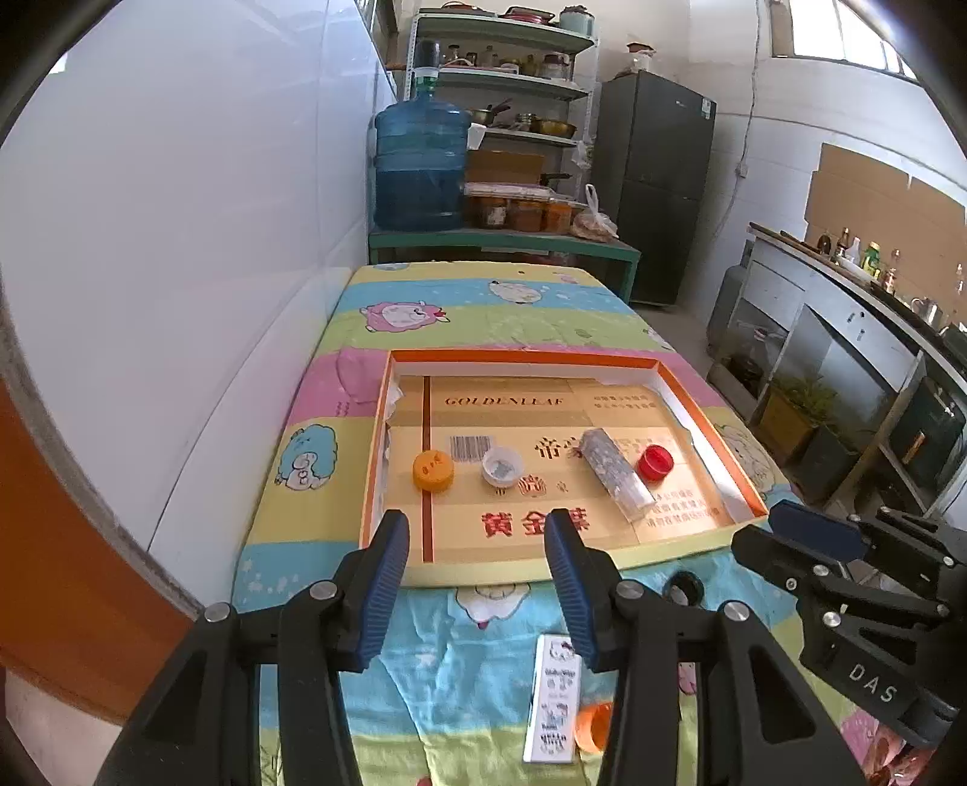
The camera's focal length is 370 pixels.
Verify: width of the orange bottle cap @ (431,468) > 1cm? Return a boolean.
true
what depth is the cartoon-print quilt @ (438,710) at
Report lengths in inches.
6.0in
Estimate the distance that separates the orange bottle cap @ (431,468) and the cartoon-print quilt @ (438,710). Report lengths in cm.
16.3cm
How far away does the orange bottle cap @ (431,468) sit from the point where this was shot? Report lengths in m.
0.262m
